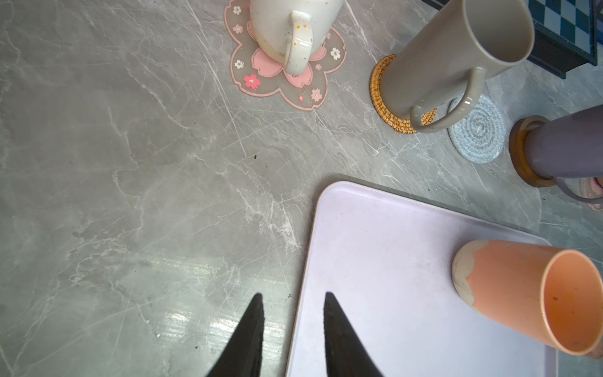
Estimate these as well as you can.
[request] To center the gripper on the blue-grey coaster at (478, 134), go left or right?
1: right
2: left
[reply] 1
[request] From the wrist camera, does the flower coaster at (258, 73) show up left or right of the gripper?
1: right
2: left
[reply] 2
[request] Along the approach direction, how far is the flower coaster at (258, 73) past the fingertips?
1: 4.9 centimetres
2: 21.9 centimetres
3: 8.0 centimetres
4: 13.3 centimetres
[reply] 2
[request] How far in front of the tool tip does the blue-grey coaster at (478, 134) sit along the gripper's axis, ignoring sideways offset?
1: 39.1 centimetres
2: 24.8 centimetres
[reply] 2
